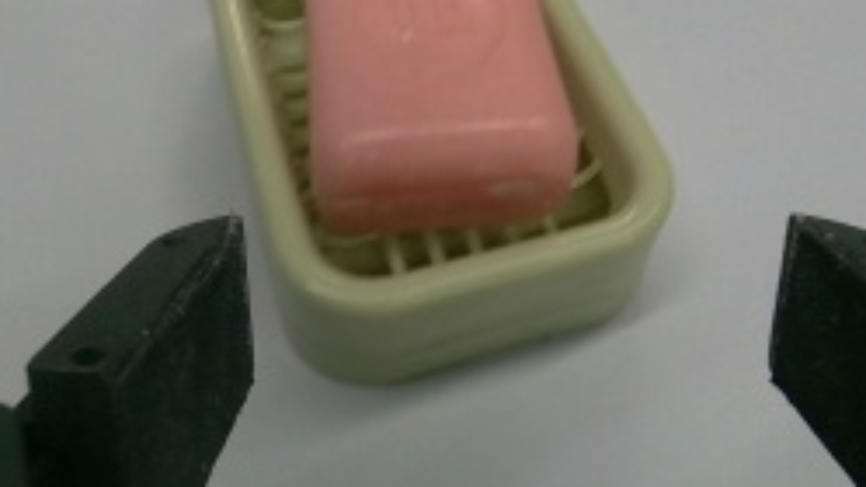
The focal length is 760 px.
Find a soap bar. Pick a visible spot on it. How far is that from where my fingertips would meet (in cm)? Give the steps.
Where the fingertips would meet: pixel (496, 269), depth ~ 11.4 cm
Soap bar: pixel (436, 64), depth ~ 15.2 cm
Ahead = object depth - fingertip depth = 15.2 - 11.4 = 3.8 cm
Right of the fingertips ~ -0.9 cm
Down from the fingertips ~ -3.9 cm
Total distance = sqrt(ahead**2 + right**2 + down**2) = sqrt(3.8**2 + (-0.9)**2 + (-3.9)**2) = 5.5 cm
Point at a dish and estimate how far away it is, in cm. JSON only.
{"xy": [460, 314], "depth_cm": 14.9}
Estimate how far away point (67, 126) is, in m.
0.199
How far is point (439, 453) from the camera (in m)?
0.156
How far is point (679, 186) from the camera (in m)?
0.196
